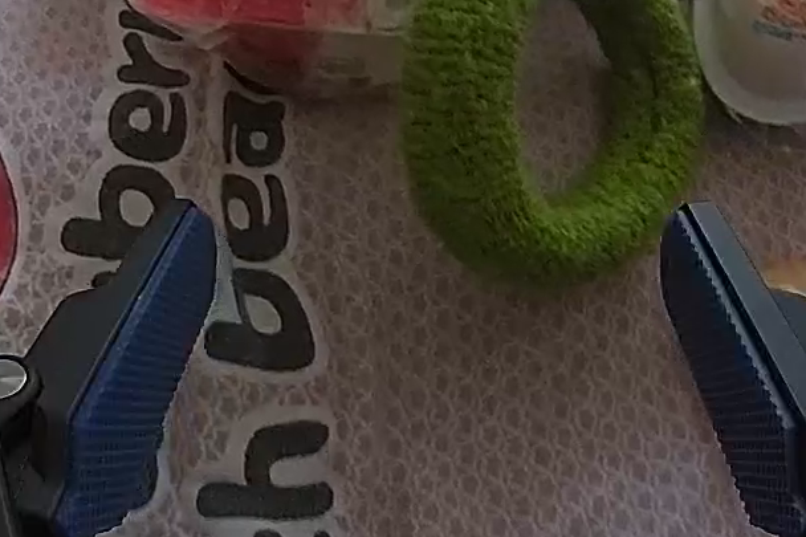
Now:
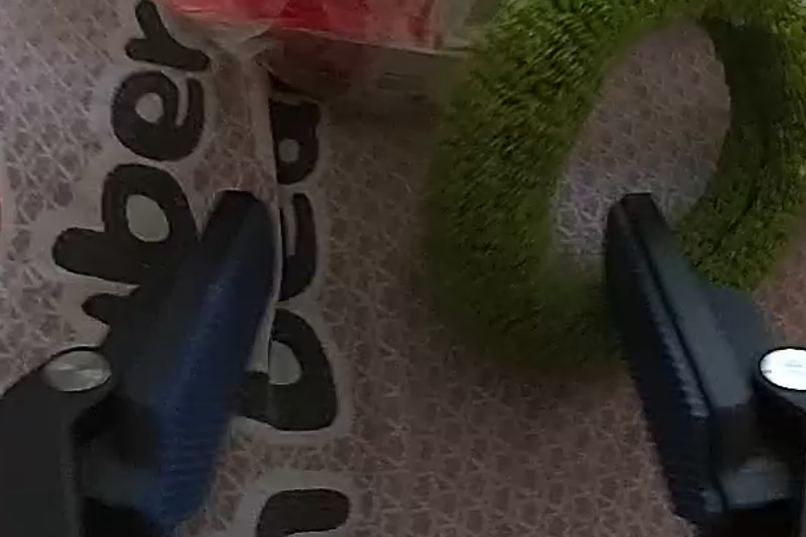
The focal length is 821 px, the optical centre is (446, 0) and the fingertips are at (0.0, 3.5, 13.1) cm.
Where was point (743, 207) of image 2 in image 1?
[645, 145]
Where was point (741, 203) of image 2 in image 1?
[643, 142]
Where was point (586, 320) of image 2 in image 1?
[531, 265]
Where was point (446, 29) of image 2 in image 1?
[372, 13]
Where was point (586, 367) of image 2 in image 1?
[537, 308]
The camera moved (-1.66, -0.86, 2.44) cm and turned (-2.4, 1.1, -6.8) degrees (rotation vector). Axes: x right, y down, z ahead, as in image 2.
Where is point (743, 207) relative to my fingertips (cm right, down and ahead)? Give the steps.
Match in image 1: (645, 145)
Lens distortion: too large to triangulate
Depth ~ 12.4 cm
Right of the camera ~ 4.8 cm
Down from the camera ~ 3.4 cm
From the fingertips = (right, down, depth) - fingertips = (4.8, 3.4, 12.4) - (0.0, 3.5, 13.1) = (4.8, -0.1, -0.7) cm
Would the fingertips close on that exact spot? maybe
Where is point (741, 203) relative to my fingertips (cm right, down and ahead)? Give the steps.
Match in image 1: (643, 142)
Lens distortion: too large to triangulate
Depth ~ 12.4 cm
Right of the camera ~ 4.8 cm
Down from the camera ~ 3.3 cm
From the fingertips = (right, down, depth) - fingertips = (4.8, 3.3, 12.4) - (0.0, 3.5, 13.1) = (4.8, -0.2, -0.7) cm
Would the fingertips close on that exact spot? maybe
